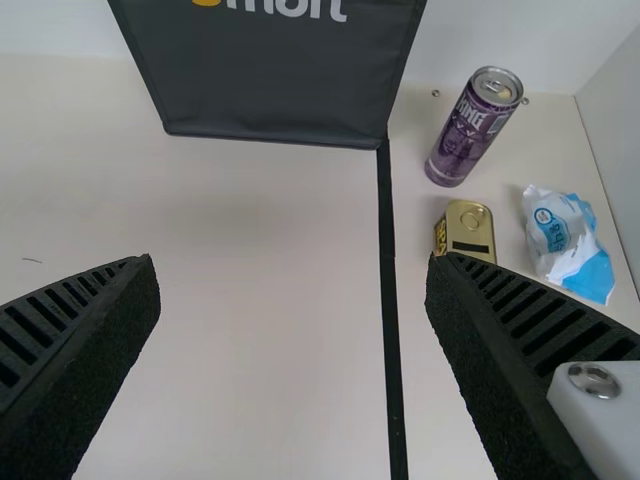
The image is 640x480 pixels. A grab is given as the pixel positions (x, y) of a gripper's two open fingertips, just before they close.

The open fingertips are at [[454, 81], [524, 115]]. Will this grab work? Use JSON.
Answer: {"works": true}

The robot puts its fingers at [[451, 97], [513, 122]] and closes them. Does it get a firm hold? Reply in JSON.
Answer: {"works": true}

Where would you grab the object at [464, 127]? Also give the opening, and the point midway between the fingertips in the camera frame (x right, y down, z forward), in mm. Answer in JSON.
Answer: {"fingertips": [[452, 90], [517, 124]], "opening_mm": 79, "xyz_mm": [179, -145, 428]}

